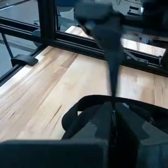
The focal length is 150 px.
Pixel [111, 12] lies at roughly 13.8 cm from the camera.
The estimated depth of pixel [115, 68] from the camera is 14.0 cm.
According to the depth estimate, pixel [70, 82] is 35.3 cm from the camera.
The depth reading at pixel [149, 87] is 35.8 cm.
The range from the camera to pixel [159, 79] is 39.0 cm.
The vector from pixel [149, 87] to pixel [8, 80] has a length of 32.7 cm.
